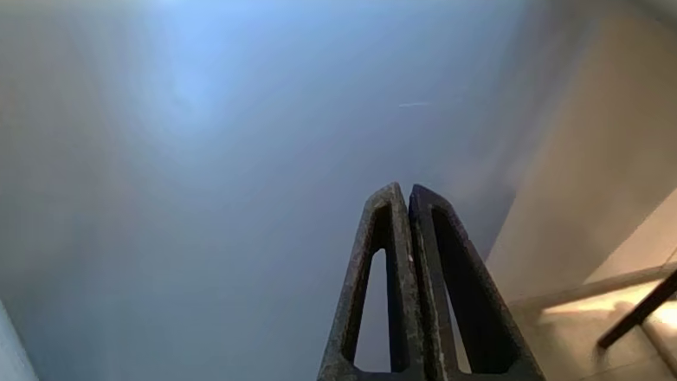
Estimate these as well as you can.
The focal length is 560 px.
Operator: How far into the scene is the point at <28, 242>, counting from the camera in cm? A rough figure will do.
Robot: It's about 53 cm away.
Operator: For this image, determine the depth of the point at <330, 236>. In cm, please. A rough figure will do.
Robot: 69 cm or so.
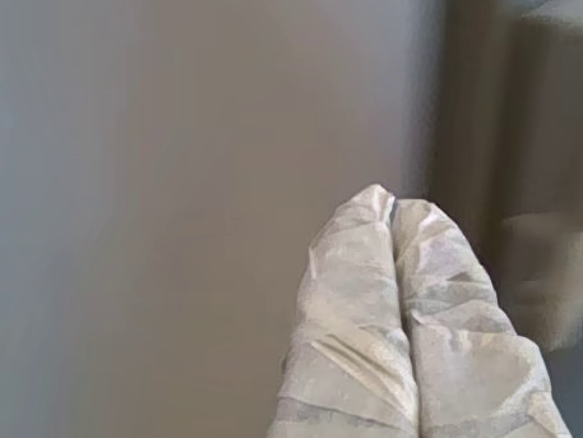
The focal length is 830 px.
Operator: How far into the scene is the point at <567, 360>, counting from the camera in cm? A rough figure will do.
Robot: It's about 52 cm away.
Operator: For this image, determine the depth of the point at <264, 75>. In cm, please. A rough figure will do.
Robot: 33 cm or so.
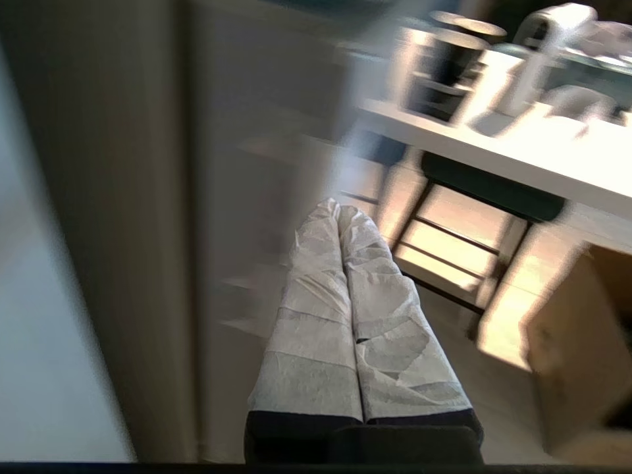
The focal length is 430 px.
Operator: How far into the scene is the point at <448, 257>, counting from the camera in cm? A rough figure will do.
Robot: It's about 175 cm away.
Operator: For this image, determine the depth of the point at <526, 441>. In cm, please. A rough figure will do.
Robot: 125 cm or so.
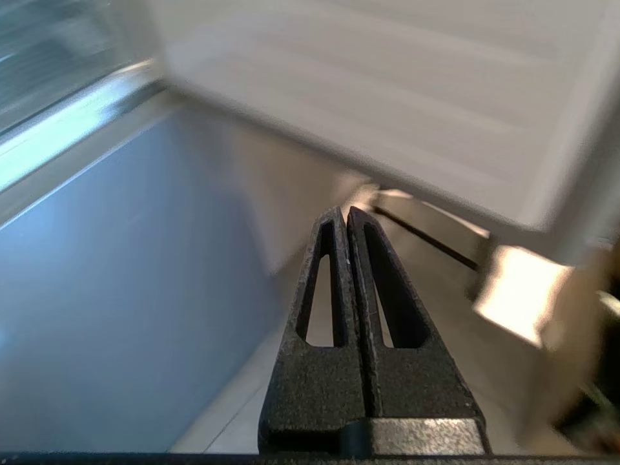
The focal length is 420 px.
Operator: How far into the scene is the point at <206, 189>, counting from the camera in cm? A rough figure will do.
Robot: It's about 79 cm away.
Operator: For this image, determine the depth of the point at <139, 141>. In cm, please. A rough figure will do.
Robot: 63 cm or so.
